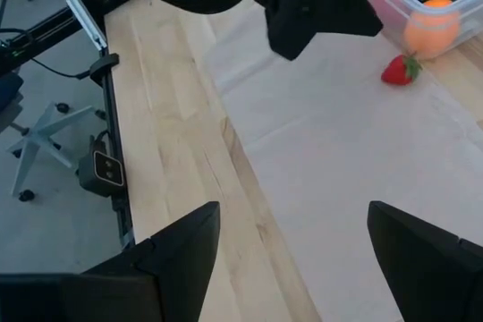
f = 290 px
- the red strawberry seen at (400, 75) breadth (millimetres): 37
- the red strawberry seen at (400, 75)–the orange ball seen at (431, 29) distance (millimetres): 53
